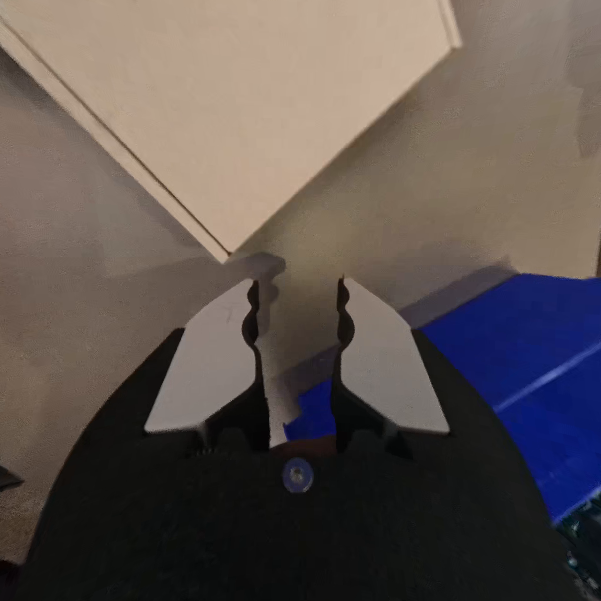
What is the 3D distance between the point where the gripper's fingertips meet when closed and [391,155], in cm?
12.4

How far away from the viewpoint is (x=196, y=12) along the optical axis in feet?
0.295

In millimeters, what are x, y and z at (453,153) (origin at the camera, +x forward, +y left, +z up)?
(198, -120, 116)

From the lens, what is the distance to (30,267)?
0.143m

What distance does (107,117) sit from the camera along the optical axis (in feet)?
0.305

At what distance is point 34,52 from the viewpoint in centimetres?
8.2

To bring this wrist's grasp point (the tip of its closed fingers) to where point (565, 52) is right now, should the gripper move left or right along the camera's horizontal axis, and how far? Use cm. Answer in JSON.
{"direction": "right", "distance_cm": 20.9}

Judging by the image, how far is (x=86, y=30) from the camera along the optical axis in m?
0.084

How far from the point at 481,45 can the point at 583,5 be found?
0.096 m

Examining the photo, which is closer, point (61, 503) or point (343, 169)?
point (61, 503)

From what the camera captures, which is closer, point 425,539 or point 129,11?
point 425,539

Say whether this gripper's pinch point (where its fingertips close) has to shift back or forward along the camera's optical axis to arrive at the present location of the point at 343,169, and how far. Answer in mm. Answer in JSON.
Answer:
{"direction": "forward", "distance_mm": 34}

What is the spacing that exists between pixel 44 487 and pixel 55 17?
27.3 centimetres

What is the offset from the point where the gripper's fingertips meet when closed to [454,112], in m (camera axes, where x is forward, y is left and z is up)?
(0.044, -0.116, 0.130)

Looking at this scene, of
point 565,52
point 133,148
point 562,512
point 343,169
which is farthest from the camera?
point 562,512

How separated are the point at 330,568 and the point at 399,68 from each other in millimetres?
174

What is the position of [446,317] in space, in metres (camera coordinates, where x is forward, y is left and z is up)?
(0.246, -0.142, -0.017)

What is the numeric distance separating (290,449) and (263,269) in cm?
11.5

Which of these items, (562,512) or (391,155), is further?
(562,512)

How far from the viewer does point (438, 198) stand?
0.207 metres

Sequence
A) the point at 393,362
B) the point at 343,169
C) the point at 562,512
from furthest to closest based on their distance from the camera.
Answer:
the point at 562,512 → the point at 343,169 → the point at 393,362

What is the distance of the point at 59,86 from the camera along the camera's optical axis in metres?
0.087

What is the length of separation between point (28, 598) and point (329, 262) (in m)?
0.187

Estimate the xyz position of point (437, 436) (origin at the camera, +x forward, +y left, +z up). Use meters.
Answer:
(0.060, -0.032, -0.032)

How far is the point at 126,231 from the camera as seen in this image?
15.1 cm

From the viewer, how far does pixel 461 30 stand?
170 mm

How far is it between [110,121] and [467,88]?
0.755 feet
